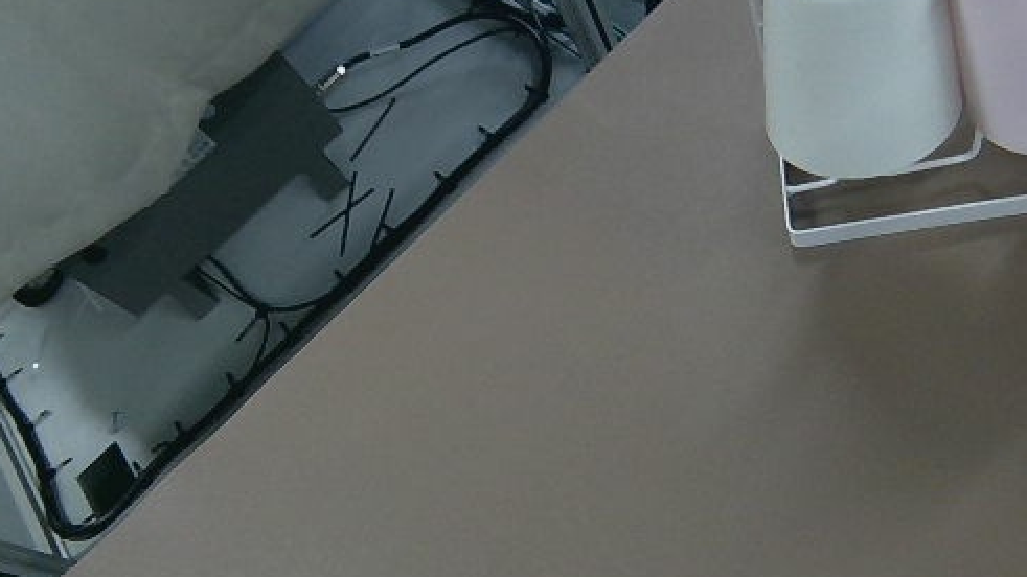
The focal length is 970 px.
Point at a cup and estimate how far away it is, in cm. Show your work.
Location: (860, 53)
Endpoints: (765, 38), (951, 31)
Apparent span = sqrt((951 - 765)**2 + (38 - 31)**2) = 186 px
Real span ~ 6.5 cm
Distance from the camera = focal length * real span / apparent span = 970 * 6.5 / 186 = 33.9 cm
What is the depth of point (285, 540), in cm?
53.7
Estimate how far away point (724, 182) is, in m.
0.525
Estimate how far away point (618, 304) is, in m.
0.518
